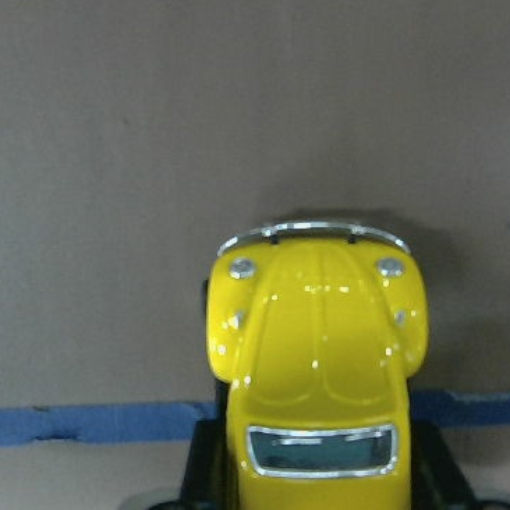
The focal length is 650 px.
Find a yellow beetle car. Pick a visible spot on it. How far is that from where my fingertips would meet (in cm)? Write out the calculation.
Where the fingertips would meet: pixel (314, 458), depth ≈ 16.0 cm
Yellow beetle car: pixel (318, 308), depth ≈ 13.0 cm
Forward = object depth − fingertip depth = 13.0 − 16.0 = -3.0 cm
Right of the fingertips ≈ -0.2 cm
Down from the fingertips ≈ -4.1 cm
Straight-line distance = √(forward² + right² + down²) = √((-3.0)² + (-0.2)² + (-4.1)²) = 5.1 cm
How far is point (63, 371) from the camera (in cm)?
16.6
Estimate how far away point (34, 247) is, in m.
0.16
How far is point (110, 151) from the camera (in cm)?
15.8
